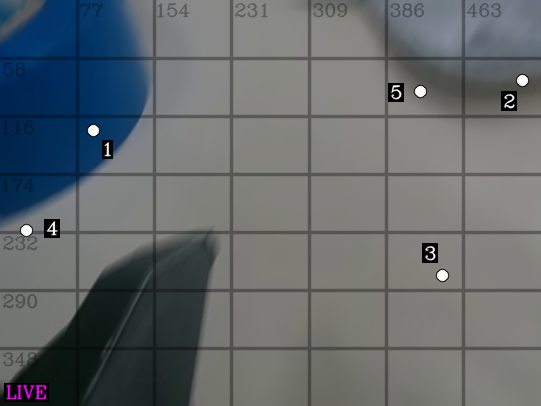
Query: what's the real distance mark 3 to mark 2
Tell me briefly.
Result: About 8.3 centimetres.
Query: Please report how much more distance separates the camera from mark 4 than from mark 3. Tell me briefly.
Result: Close to 4.2 centimetres.
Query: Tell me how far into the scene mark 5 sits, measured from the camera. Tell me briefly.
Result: 20.5 centimetres.
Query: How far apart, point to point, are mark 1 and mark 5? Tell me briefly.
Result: That's roughly 11.7 centimetres.
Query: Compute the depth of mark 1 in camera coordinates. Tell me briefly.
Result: I'd say 20.5 centimetres.
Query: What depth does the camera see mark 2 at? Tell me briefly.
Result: That's 19.1 centimetres.
